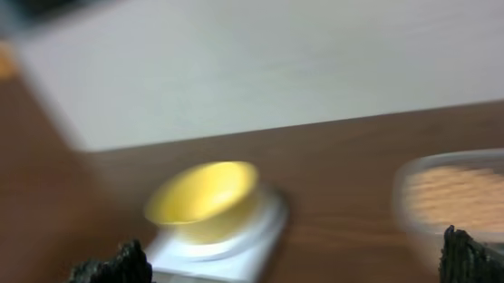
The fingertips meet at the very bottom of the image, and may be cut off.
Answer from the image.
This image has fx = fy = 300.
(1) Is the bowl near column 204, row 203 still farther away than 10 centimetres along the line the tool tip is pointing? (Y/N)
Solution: Y
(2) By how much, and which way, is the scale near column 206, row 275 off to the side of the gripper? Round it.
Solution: 9 centimetres to the left
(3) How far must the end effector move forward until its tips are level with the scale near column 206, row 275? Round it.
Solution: about 17 centimetres
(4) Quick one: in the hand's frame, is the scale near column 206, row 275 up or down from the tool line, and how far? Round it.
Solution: 18 centimetres down
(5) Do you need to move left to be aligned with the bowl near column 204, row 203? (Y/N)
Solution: Y
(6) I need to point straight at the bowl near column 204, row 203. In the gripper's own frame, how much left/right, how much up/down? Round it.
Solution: 12 centimetres to the left, 15 centimetres down
